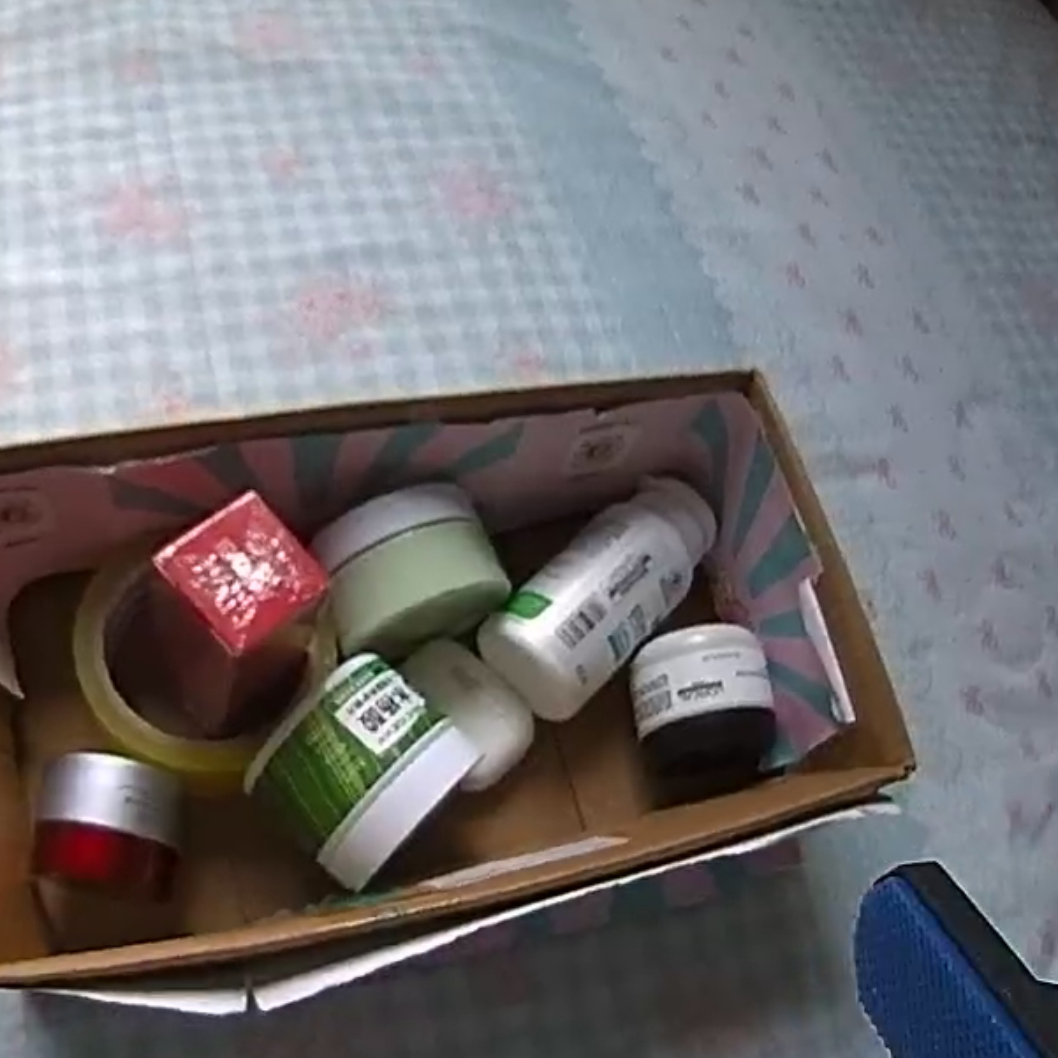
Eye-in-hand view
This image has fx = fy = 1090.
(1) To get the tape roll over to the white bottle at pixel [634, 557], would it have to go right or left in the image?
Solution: Right.
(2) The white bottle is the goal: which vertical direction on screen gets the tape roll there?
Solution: Up.
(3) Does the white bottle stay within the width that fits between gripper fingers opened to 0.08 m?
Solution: Yep.
